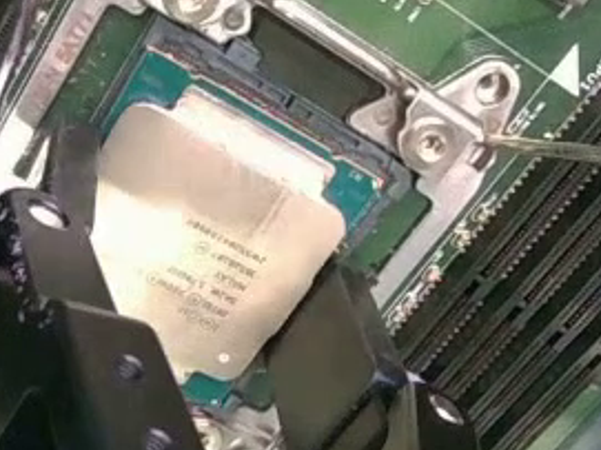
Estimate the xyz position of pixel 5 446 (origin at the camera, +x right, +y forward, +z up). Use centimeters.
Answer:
(-3.0, 8.6, -2.3)

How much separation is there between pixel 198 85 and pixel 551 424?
4.00 inches

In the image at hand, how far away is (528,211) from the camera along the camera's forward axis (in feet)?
0.536

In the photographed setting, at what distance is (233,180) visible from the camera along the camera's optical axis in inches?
5.56

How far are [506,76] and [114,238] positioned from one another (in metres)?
0.070

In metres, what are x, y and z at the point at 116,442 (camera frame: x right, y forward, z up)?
(-0.016, 0.072, -0.018)

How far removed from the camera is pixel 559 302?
0.174 metres

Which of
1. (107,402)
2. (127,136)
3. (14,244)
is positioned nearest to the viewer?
(107,402)

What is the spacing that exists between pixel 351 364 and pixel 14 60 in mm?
72

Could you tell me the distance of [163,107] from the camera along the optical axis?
138mm

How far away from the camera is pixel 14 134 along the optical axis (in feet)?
0.470

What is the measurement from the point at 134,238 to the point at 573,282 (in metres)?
0.084

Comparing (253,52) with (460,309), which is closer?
(253,52)

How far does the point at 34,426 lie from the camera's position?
8.4 centimetres

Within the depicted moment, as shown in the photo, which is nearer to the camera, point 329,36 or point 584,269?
point 329,36

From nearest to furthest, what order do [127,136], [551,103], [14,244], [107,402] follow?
[107,402], [14,244], [127,136], [551,103]

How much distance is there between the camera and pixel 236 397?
0.557ft

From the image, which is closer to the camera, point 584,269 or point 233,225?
point 233,225

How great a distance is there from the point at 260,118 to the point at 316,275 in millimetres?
29

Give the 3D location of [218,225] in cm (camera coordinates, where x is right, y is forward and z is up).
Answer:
(-1.4, 14.4, 0.0)

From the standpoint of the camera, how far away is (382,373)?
0.417 ft

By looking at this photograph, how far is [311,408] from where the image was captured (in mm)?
136

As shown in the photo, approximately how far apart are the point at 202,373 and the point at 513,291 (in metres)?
0.060
